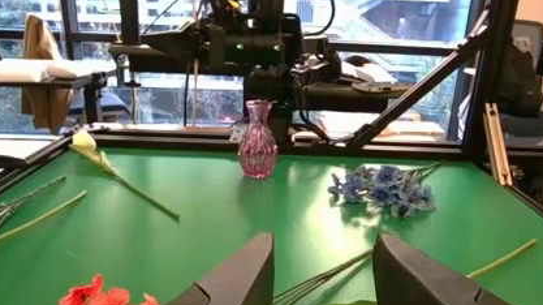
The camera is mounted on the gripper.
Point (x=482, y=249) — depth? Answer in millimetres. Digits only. 464
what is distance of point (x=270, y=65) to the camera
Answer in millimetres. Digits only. 665
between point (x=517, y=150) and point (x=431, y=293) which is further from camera point (x=517, y=150)
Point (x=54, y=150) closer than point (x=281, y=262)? no
